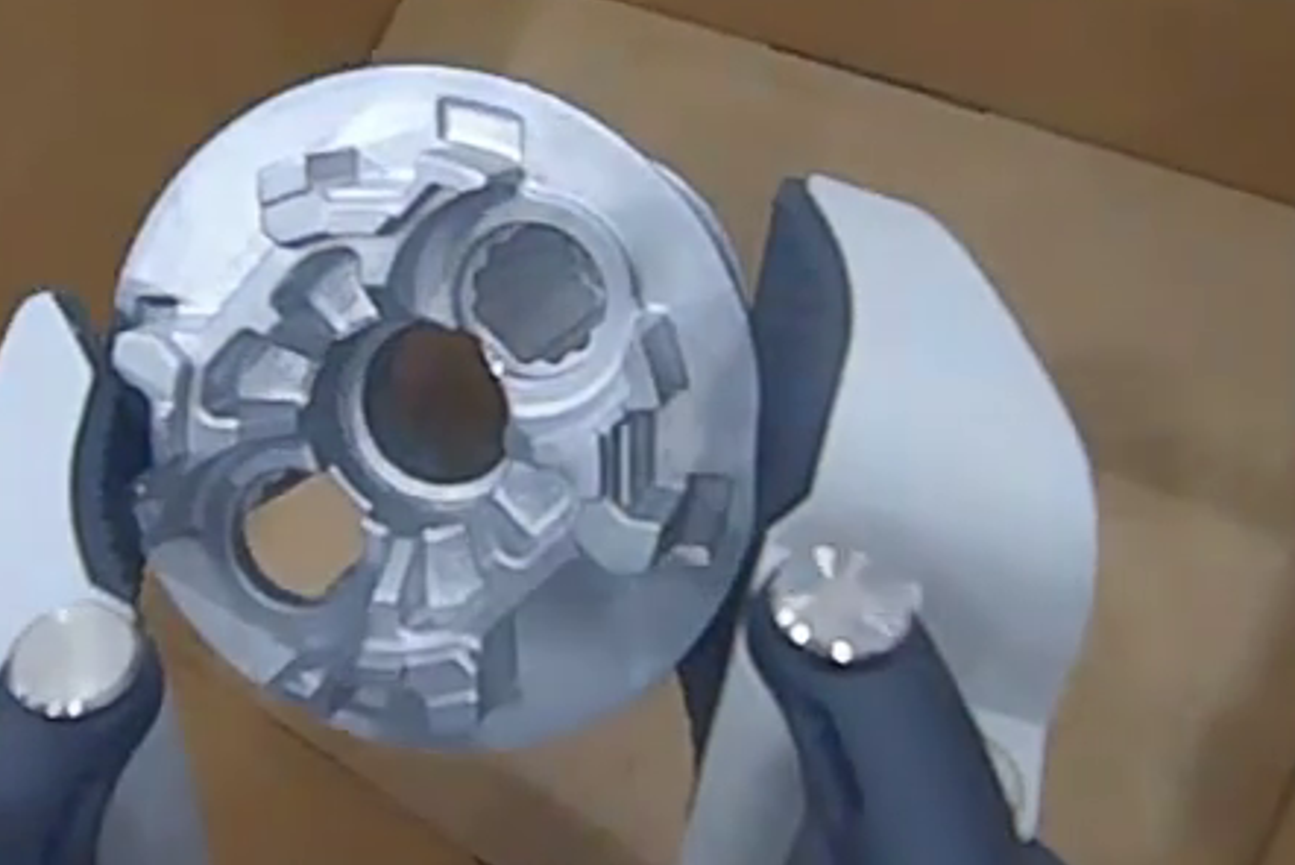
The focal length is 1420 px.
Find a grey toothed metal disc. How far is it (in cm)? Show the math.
Pixel: (411, 306)
Opposite edges: (435, 68), (435, 746)
Span in the image = 746 - 68 = 678 px
Physical span ~ 5.6 cm
Distance from the camera = focal length * physical span / span in the image = 1420 * 5.6 / 678 = 11.7 cm
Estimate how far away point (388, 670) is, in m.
0.12
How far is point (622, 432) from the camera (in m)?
0.11
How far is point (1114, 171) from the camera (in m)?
0.32
